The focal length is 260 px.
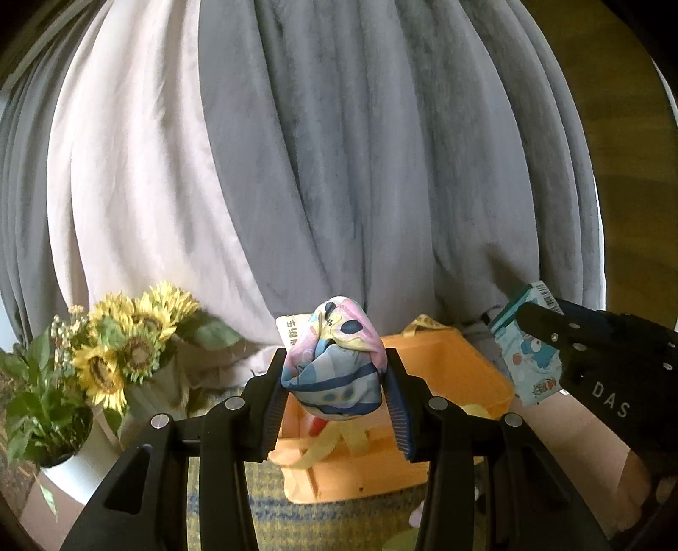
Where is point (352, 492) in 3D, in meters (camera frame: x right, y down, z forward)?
(0.021, 0.265, 0.261)

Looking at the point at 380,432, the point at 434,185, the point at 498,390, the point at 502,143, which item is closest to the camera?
the point at 380,432

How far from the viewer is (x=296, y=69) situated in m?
0.291

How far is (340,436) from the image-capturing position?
217 mm

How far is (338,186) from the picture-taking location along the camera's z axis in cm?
38.2

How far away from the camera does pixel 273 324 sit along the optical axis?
53.3 centimetres

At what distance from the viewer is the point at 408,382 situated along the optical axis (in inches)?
3.52

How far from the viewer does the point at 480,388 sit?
29.0 cm

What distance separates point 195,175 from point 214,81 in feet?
0.600

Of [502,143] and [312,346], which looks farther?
[502,143]

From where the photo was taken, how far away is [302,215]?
0.379 metres

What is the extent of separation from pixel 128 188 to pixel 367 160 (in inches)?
17.32

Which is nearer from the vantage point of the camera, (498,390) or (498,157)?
(498,390)

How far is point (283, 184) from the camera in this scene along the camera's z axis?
0.352 m

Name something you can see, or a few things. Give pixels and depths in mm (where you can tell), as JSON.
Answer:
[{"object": "woven yellow-blue mat", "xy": [322, 526]}, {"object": "tissue pack", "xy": [526, 369], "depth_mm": 128}, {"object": "grey vase", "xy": [154, 397], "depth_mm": 298}, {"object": "white pot", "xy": [76, 462]}, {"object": "orange crate", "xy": [462, 373], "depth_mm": 341}]

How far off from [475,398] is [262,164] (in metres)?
0.451

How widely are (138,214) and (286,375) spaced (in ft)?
1.543

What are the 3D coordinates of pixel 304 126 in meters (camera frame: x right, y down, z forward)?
(-0.046, -0.241, 0.335)
